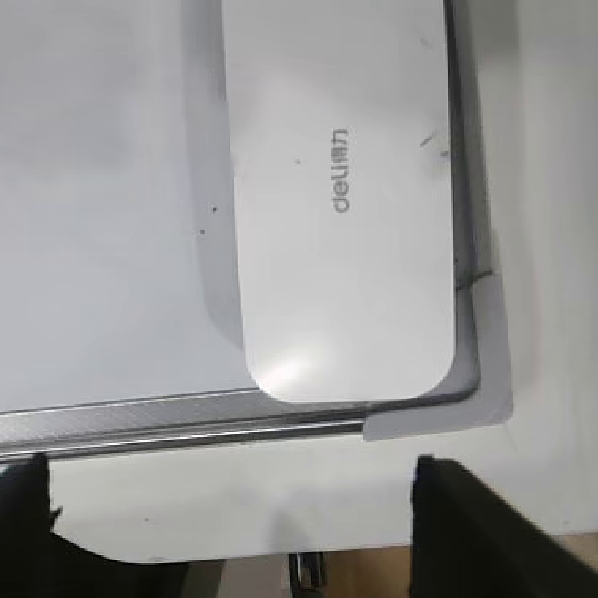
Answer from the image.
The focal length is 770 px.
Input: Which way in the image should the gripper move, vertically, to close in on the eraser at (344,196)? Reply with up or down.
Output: Up.
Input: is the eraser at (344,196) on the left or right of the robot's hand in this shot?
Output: Right.
